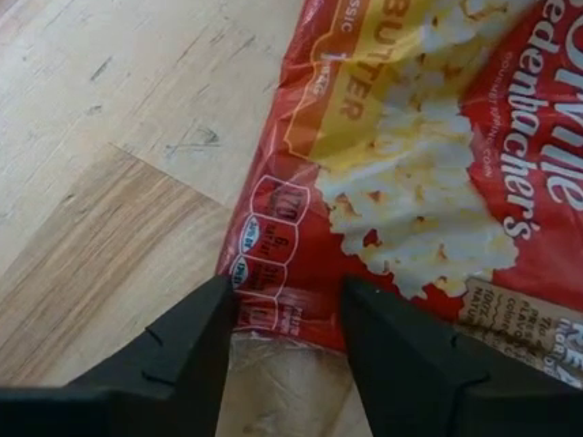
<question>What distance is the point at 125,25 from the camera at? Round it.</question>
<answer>11 cm from the camera.</answer>
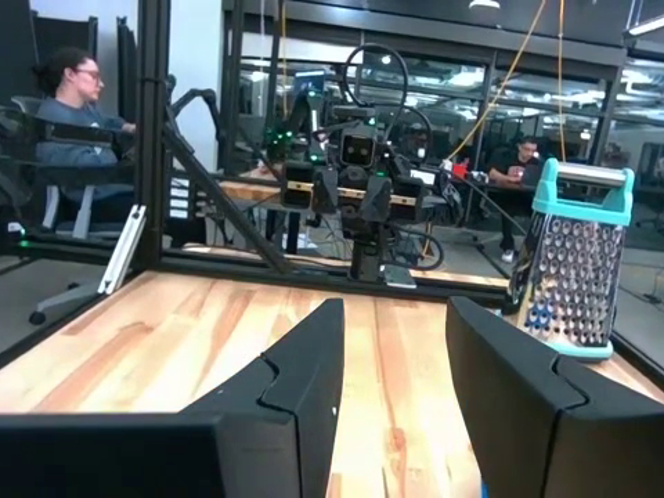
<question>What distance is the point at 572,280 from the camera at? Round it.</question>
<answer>56 cm from the camera.</answer>
